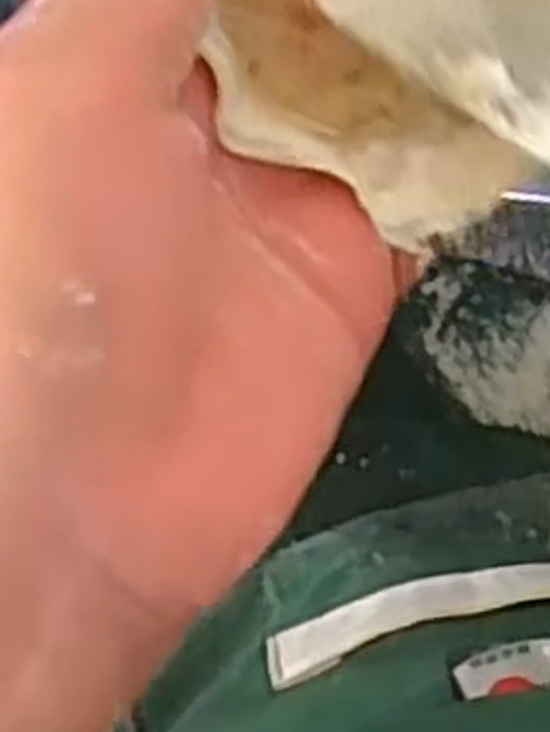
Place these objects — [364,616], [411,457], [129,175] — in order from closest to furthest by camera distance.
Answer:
[129,175] < [364,616] < [411,457]

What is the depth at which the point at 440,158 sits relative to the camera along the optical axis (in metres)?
0.250

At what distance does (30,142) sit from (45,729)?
8.8 centimetres

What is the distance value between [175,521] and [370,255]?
0.065 metres

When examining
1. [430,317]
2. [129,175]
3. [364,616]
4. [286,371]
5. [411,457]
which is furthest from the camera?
[430,317]

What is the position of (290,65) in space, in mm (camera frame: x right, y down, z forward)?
(3, -51, 244)

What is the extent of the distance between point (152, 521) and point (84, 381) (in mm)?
25

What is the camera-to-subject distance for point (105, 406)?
0.195 m

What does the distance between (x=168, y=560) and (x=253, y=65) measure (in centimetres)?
8.8

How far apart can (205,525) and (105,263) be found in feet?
0.144

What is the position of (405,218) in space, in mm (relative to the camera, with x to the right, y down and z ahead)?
(23, -26, 245)

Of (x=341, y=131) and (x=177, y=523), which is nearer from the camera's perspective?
(x=177, y=523)

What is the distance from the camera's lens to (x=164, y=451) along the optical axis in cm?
20.4

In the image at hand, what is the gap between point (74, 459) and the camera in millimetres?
195

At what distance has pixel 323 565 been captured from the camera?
42.7 centimetres

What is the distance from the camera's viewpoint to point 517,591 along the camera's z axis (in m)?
0.388

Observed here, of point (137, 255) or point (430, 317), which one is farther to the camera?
point (430, 317)

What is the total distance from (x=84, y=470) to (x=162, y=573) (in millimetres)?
23

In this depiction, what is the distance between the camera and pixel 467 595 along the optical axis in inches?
15.28

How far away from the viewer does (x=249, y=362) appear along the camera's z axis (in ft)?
0.726

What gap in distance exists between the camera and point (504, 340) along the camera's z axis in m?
0.583

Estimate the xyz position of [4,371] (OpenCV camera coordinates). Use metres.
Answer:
(-0.035, 0.001, 0.188)

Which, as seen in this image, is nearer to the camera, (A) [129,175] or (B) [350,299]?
(A) [129,175]
